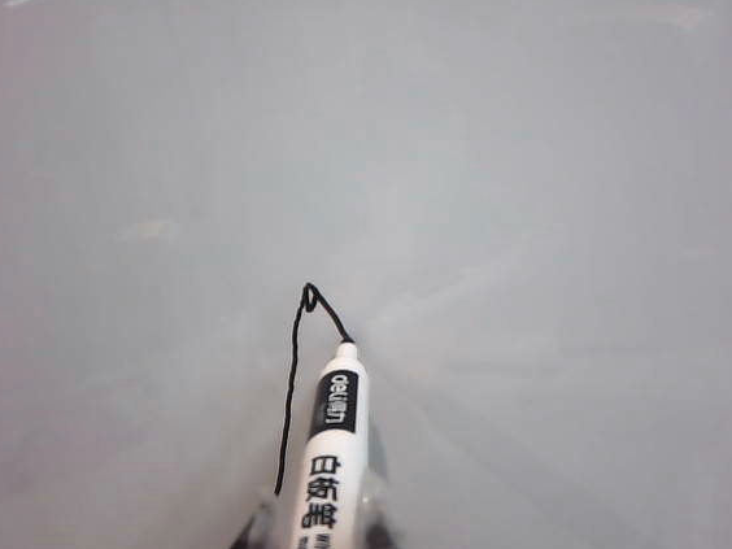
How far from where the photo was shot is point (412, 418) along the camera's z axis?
19.4cm

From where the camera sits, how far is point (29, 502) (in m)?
0.251

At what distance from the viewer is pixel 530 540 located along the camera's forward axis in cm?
18.7

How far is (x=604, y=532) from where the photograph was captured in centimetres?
17.7

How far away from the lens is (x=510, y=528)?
188mm

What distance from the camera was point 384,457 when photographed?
0.199 m

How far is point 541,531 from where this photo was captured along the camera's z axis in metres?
0.185

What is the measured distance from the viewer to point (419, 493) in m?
0.197
